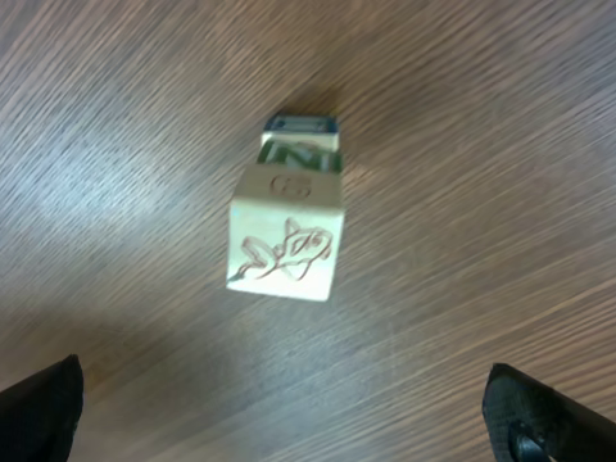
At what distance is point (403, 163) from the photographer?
0.642 feet

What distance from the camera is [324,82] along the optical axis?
0.591 feet

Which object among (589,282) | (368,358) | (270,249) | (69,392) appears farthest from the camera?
(368,358)

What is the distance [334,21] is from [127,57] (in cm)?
9.0

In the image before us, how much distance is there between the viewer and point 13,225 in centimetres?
21.8

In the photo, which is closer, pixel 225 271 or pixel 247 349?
pixel 225 271

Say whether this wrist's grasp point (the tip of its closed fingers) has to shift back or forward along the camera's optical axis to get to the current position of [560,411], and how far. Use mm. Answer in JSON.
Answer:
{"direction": "back", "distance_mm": 22}

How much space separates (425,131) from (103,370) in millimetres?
246

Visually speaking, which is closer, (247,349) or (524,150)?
(524,150)

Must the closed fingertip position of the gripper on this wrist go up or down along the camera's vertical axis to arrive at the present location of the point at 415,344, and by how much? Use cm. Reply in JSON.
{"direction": "down", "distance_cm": 3.2}

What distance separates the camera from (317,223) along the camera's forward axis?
11.1cm

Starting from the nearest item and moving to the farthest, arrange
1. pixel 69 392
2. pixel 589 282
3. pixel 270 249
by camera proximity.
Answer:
pixel 69 392, pixel 270 249, pixel 589 282

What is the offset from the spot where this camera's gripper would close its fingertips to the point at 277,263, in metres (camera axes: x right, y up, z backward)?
(-0.003, 0.025, -0.023)

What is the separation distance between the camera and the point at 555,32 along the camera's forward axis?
169 mm

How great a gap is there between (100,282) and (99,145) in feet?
0.274

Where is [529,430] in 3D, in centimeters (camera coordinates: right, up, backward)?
(4.2, -3.8, -8.1)

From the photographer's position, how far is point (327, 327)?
0.243m

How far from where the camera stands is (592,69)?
175 mm

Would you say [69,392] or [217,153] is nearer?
[69,392]

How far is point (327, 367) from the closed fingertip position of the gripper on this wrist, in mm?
172

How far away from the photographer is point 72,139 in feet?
0.640

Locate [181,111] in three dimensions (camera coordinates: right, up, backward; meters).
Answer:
(-0.058, 0.055, -0.187)

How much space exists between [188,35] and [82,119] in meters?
0.066

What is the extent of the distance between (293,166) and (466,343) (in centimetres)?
16.8

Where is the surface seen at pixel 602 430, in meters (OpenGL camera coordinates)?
(0.045, -0.031, -0.066)

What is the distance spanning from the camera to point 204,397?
0.905 feet

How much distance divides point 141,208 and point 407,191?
13.4cm
